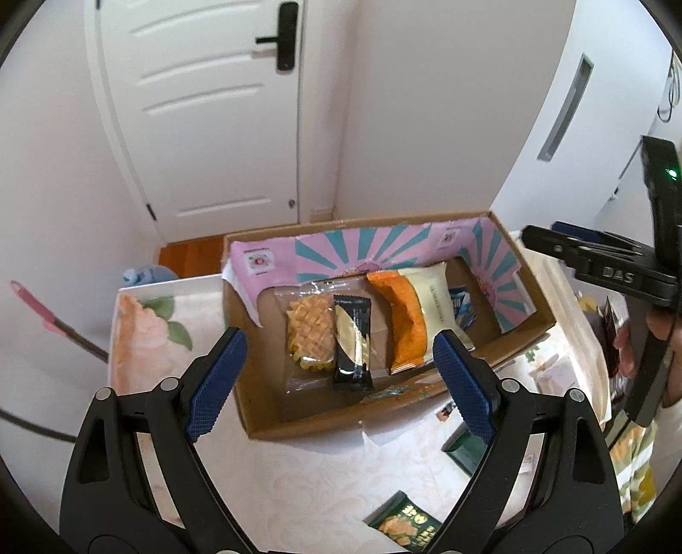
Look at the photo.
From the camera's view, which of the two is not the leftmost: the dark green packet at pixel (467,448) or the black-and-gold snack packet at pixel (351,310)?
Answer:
The dark green packet.
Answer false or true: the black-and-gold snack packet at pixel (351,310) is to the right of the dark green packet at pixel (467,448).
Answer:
False.
